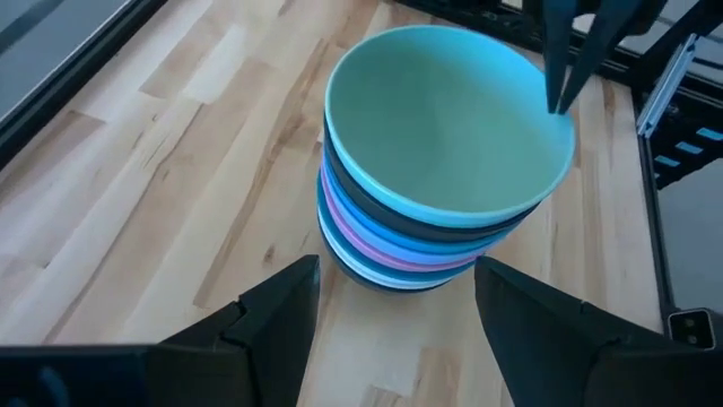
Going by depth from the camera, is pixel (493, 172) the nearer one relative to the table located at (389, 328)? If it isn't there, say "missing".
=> Yes.
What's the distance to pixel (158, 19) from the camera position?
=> About 50.5 centimetres.
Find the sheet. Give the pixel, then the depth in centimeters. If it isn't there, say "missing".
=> missing
